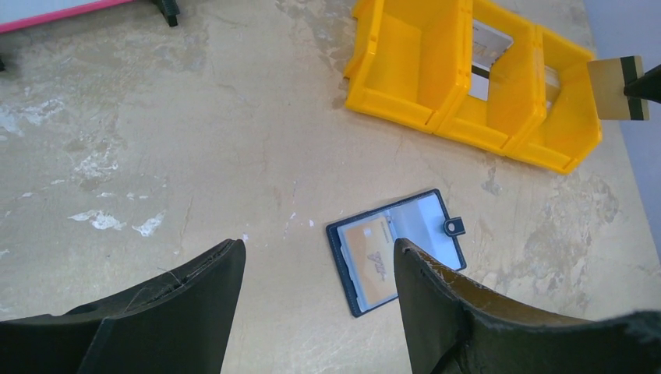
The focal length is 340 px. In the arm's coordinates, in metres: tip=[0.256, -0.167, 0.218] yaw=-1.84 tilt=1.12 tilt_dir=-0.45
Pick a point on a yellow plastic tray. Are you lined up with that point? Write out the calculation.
Yellow plastic tray: pixel (407, 72)
Where the gripper would land, going straight down: (254, 263)
Offset right in the picture ~ 0.184 m
Offset up in the picture ~ 0.255 m
Picture right, in the arm's axes = (cos(yaw), sin(yaw)) = (cos(-1.84), sin(-1.84)) = (-0.266, -0.964)
Picture up, in the arm's axes = (-sin(yaw), cos(yaw)) = (0.964, -0.266)
Move = offset right * picture right + offset up * picture up = 0.184 * (-0.266, -0.964) + 0.255 * (0.964, -0.266) = (0.197, -0.245) m
Target = tip + move = (0.256, -0.167) + (0.197, -0.245) = (0.453, -0.412) m
Distance to move = sqrt(0.197**2 + (-0.245)**2) = 0.314 m
Lined up (within 0.02 m)? 0.314 >= 0.02, so no
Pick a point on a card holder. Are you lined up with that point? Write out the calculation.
Card holder: pixel (414, 218)
Where the gripper would land, going straight down: (254, 263)
Offset right in the picture ~ 0.183 m
Offset up in the picture ~ 0.056 m
Picture right, in the arm's axes = (cos(yaw), sin(yaw)) = (cos(-1.84), sin(-1.84)) = (-0.266, -0.964)
Picture up, in the arm's axes = (-sin(yaw), cos(yaw)) = (0.964, -0.266)
Move = offset right * picture right + offset up * picture up = 0.183 * (-0.266, -0.964) + 0.056 * (0.964, -0.266) = (0.005, -0.191) m
Target = tip + move = (0.256, -0.167) + (0.005, -0.191) = (0.261, -0.358) m
Distance to move = sqrt(0.005**2 + (-0.191)**2) = 0.191 m
Lined up (within 0.02 m)? 0.191 >= 0.02, so no
